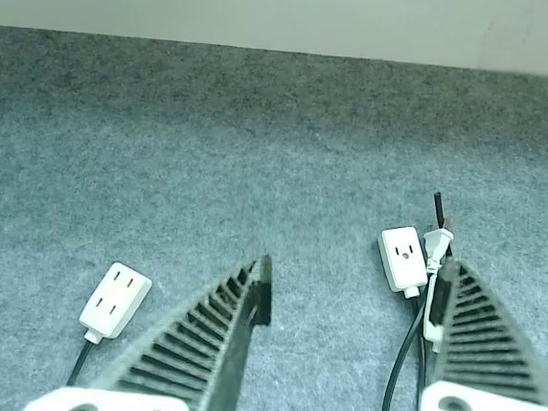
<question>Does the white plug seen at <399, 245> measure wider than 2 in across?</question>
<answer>No</answer>
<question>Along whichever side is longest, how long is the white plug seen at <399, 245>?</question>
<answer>About 5.4 cm</answer>
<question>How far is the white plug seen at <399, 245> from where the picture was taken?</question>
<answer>About 35.4 cm</answer>
